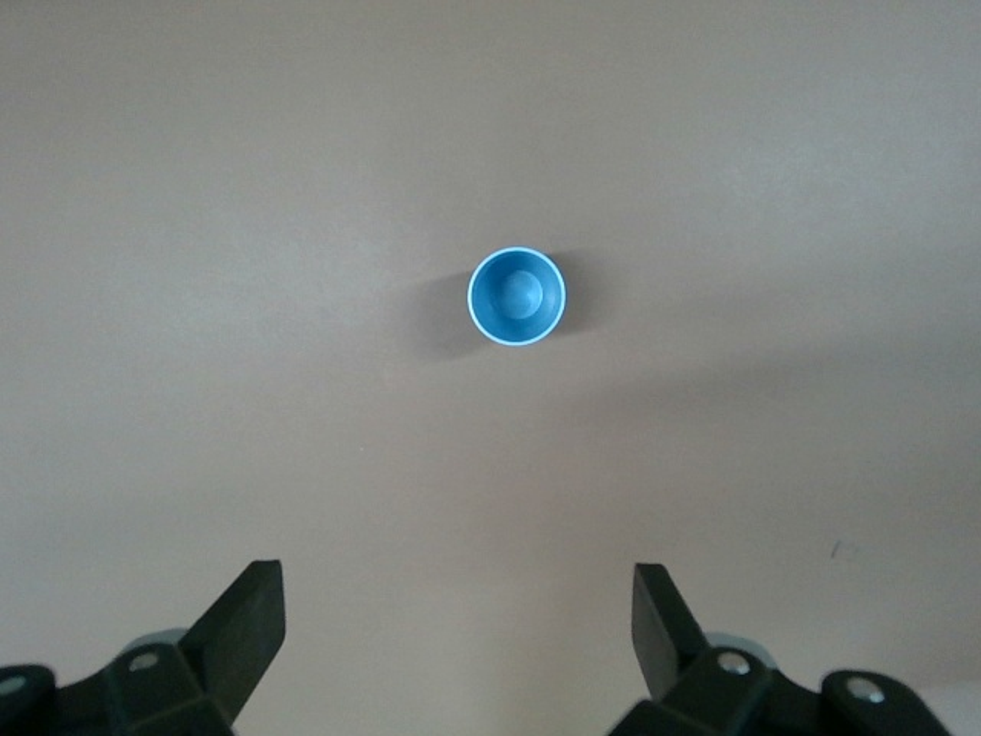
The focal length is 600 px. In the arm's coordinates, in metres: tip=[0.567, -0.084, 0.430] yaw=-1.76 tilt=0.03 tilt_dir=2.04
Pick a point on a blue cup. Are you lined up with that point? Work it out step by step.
Blue cup: pixel (515, 295)
Going straight down, the gripper lands at: (497, 390)
Gap right in the image ≈ 0.020 m
Gap up in the image ≈ 0.092 m
Image right, in the arm's axes = (cos(yaw), sin(yaw)) = (cos(-1.76), sin(-1.76)) = (-0.188, -0.982)
Image up, in the arm's axes = (-sin(yaw), cos(yaw)) = (0.982, -0.188)
Move = gap right × image right + gap up × image up = 0.020 × (-0.188, -0.982) + 0.092 × (0.982, -0.188) = (0.087, -0.037) m
New position = tip + move = (0.567, -0.084) + (0.087, -0.037) = (0.654, -0.121) m
Length of the move = √(0.087² + (-0.037)²) = 0.095 m
Lined up (within 0.02 m)? 0.095 ≥ 0.02, so no
